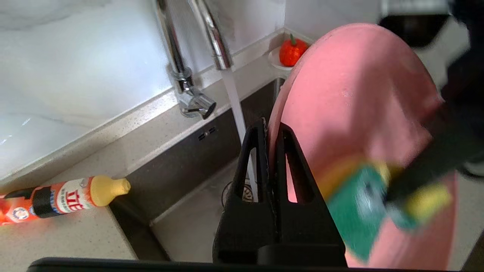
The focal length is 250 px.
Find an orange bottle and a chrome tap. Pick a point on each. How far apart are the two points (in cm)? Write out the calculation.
Orange bottle: pixel (64, 197), depth ≈ 38.1 cm
Chrome tap: pixel (212, 33), depth ≈ 26.4 cm
Offset in the image plane ≈ 31.8 cm
Depth offset = 38.1 - 26.4 = 11.7 cm
Total distance = √(offset in the image plane² + depth offset²) = √(31.8² + 11.7²) = 33.9 cm
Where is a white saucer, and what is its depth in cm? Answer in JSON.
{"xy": [278, 64], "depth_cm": 59.2}
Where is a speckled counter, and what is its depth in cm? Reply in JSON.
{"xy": [57, 241], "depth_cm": 38.5}
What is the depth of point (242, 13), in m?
0.522
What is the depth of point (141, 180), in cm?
48.4
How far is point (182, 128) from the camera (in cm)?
50.1
